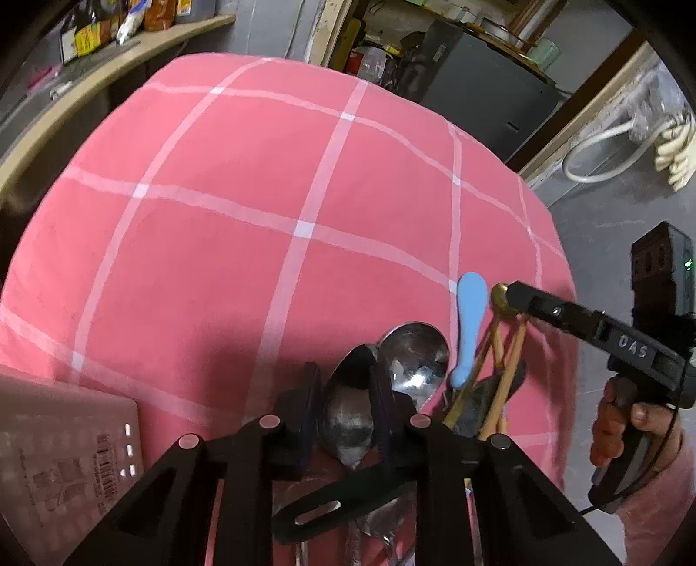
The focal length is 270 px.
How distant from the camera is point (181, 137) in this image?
0.416ft

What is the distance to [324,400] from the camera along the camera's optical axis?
0.346ft

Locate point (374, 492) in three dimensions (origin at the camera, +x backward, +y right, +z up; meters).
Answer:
(-0.076, 0.011, -0.066)

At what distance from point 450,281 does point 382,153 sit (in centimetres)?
10.0

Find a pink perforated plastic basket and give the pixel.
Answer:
[65,457]

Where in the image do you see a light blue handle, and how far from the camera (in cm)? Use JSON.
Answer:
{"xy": [469, 322], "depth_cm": 15.4}

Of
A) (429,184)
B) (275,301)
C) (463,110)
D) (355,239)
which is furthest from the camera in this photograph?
(463,110)

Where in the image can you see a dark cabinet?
(487, 83)

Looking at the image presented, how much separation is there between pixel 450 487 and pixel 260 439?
0.05m

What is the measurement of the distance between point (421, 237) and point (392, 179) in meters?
0.04

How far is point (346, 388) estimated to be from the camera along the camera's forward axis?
109mm

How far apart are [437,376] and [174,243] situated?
0.16 metres

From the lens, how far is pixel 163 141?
123mm

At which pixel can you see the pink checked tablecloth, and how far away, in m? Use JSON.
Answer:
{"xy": [261, 196], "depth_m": 0.135}

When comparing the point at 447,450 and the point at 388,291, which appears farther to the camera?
the point at 388,291

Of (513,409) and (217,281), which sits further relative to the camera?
(513,409)

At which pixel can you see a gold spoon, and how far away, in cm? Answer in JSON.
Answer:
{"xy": [500, 296], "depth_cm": 16.9}

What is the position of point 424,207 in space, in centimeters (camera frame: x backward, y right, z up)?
(-17.1, 5.6, 6.6)

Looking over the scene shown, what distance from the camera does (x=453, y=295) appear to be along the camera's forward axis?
0.16 meters

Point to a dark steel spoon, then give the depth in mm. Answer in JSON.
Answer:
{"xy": [348, 405], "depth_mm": 107}

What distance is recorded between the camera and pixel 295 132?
148mm

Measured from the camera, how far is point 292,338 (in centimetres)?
12.3

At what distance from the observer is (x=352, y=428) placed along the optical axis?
10.5cm
